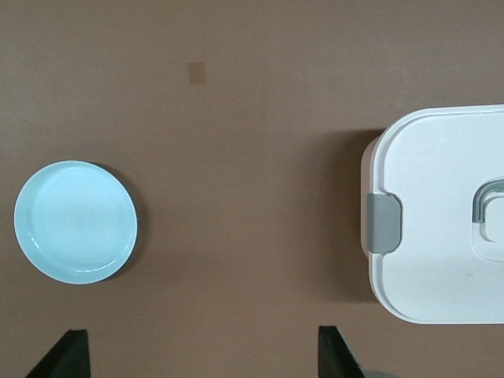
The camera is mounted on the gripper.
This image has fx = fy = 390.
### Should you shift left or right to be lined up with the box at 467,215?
right

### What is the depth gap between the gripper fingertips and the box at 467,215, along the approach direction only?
24.5cm

